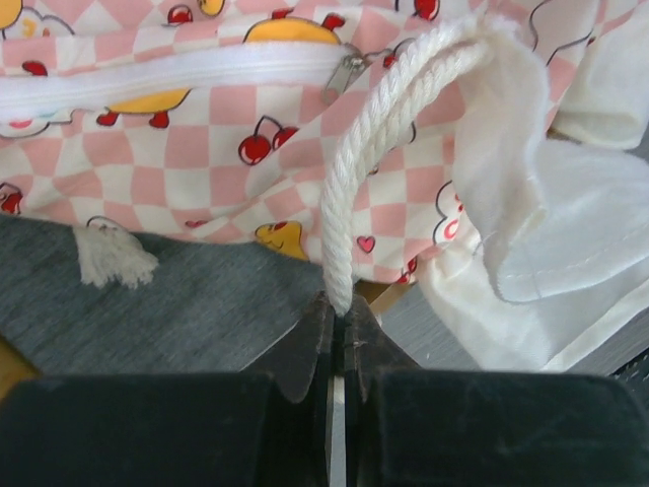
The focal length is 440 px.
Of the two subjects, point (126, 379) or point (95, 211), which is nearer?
point (126, 379)

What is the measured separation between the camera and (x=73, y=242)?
0.778 ft

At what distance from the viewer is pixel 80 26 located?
0.589 feet

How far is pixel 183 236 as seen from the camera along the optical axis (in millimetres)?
199

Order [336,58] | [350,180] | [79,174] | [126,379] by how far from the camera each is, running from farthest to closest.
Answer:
[79,174] → [336,58] → [350,180] → [126,379]

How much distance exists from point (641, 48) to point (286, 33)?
0.193m

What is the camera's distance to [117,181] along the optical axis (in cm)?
18.5

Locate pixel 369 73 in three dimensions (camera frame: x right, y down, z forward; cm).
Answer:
(1.7, -6.2, 15.9)

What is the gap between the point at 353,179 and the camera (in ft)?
0.364

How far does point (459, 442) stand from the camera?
30 mm

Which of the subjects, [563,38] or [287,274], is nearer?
[563,38]

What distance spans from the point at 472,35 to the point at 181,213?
0.135 meters

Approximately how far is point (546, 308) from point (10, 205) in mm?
253

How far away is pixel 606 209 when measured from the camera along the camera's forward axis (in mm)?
166

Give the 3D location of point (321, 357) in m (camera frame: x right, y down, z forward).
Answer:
(0.000, 0.023, 0.087)

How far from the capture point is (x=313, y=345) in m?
0.093

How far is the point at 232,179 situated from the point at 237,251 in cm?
8.3

